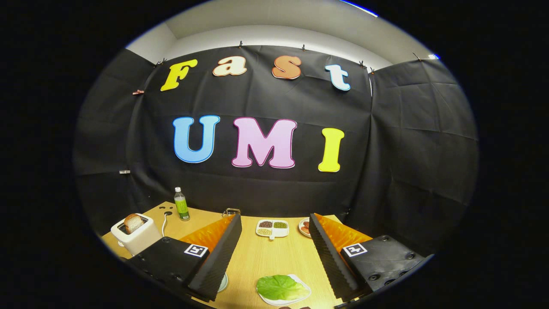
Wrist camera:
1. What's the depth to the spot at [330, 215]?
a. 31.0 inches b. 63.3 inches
a.
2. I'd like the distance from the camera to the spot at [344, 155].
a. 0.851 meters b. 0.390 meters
a.
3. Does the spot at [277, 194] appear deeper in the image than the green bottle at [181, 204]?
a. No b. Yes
b.
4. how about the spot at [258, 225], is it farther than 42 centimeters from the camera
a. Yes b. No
a.
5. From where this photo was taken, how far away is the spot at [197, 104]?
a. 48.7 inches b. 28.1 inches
b.
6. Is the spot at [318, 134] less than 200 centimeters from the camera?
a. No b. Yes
b.
